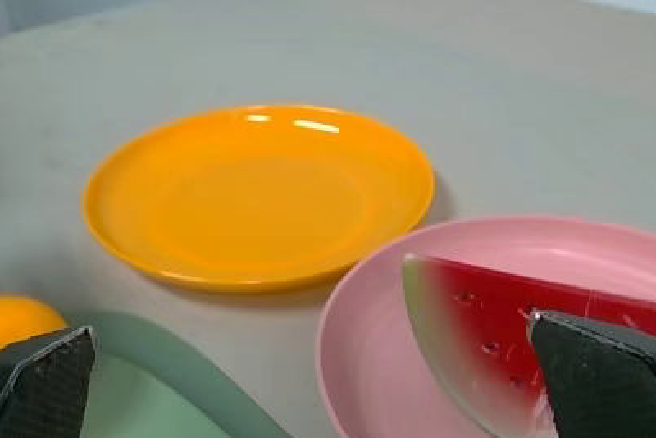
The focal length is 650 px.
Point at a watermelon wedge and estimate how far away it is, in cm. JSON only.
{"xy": [469, 310], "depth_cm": 24.2}
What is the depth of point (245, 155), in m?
0.43
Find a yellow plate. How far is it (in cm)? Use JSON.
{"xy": [266, 196], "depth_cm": 38.9}
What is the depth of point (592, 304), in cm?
23.3
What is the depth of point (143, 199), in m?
0.39
